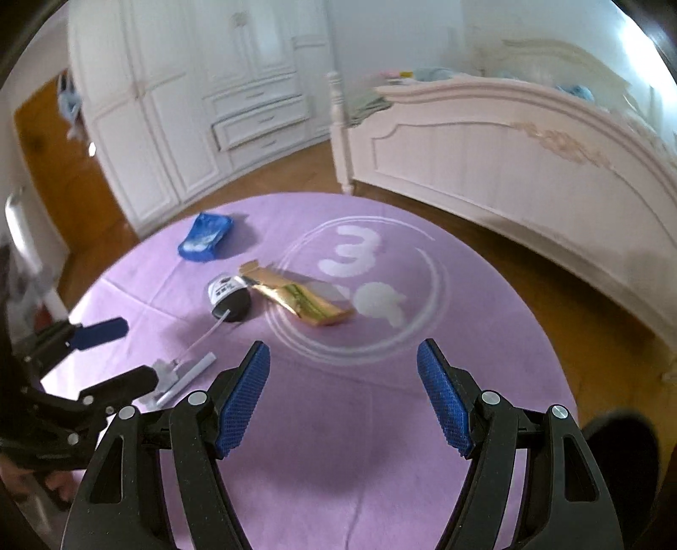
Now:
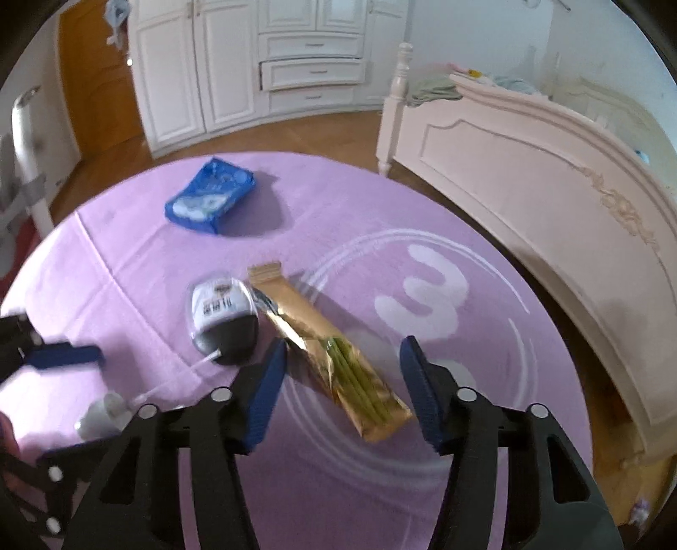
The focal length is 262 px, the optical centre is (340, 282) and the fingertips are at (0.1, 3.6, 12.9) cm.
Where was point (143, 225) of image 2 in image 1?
[162, 270]
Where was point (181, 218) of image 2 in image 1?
[190, 252]
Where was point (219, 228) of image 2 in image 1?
[216, 254]
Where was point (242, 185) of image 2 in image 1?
[224, 225]
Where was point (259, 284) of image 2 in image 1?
[246, 274]
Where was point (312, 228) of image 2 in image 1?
[275, 237]
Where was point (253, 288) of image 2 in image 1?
[244, 277]
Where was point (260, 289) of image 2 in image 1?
[248, 275]
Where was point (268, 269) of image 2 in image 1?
[250, 264]
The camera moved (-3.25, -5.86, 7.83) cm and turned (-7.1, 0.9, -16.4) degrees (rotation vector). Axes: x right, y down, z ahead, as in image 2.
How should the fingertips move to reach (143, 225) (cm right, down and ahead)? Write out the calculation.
Match in image 1: (162, 270)
Lens distortion: too large to triangulate
Depth ≈ 17.4 cm
Right of the camera ≈ -16.8 cm
Down from the camera ≈ -4.8 cm
Offset = (right, down, depth) - fingertips = (-16.8, -4.8, 17.4) - (0.1, 3.6, 12.9) = (-16.9, -8.4, 4.5) cm
Would closing now pinch that exact spot? no
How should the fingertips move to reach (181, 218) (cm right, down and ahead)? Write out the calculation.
Match in image 1: (190, 252)
Lens distortion: large, but it mostly cancels out here
With the camera's turn undone = (190, 252) rotated by (7.1, -0.9, 16.4) degrees = (199, 174)
Disparity in y = 174 - 218 = -44 px
Pixels from centre = 174 - 282 = -108 px
Depth = (focal length · move down - pixels from centre · move ahead) / disparity = (262 · (-5.86) - (-108) · 7.83) / (-44) = (-1535.32 - (-845.64)) / (-44) = -689.68 / (-44) = 15.7 cm
Right of the camera ≈ -11.2 cm
Down from the camera ≈ -4.6 cm
Offset = (right, down, depth) - fingertips = (-11.2, -4.6, 15.7) - (0.1, 3.6, 12.9) = (-11.3, -8.2, 2.8) cm
Would closing now pinch that exact spot? no
